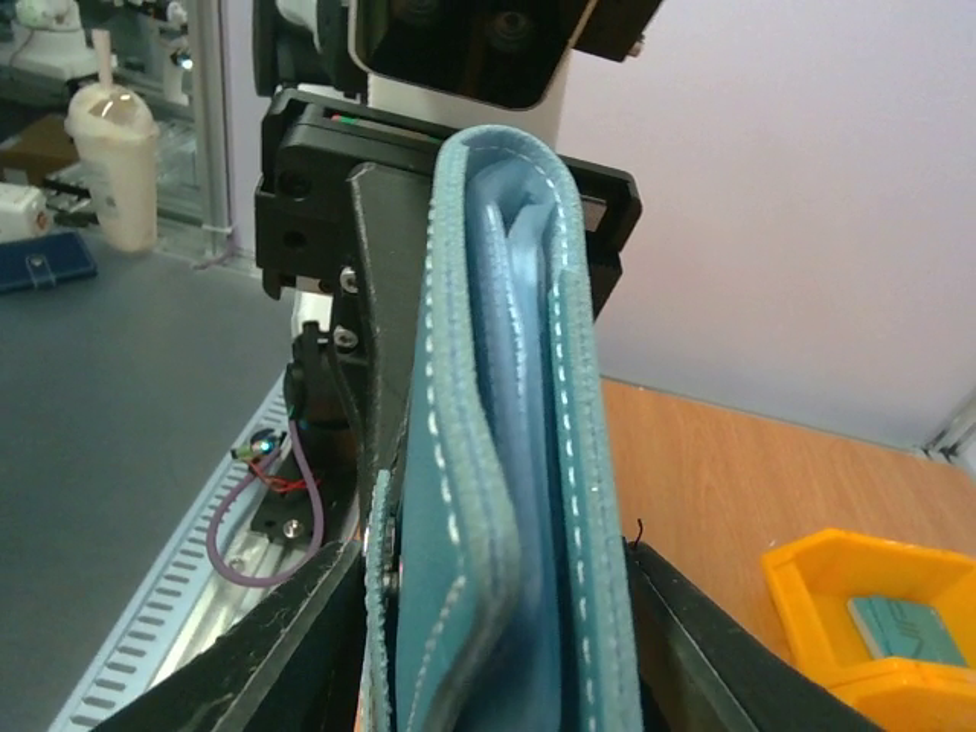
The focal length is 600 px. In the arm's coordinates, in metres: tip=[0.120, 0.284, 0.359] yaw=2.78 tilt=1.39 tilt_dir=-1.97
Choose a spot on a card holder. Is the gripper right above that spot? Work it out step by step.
Card holder: at (513, 639)
Where the gripper would land: (487, 574)
Gap right in the image ≈ -0.006 m, after correcting for the viewing angle (in raw pixels, the point is right of the landing spot)
Gap up in the image ≈ -0.028 m
Image right, in the arm's axes = (cos(yaw), sin(yaw)) = (cos(2.78), sin(2.78)) = (-0.935, 0.354)
Image up, in the arm's axes = (-sin(yaw), cos(yaw)) = (-0.354, -0.935)
Move = gap right × image right + gap up × image up = -0.006 × (-0.935, 0.354) + (-0.028) × (-0.354, -0.935) = (0.016, 0.024) m
Goal = tip + move = (0.120, 0.284) + (0.016, 0.024) = (0.136, 0.308) m
Distance to move = √(0.016² + 0.024²) = 0.029 m
Lined up (within 0.02 m)? 0.029 ≥ 0.02, so no
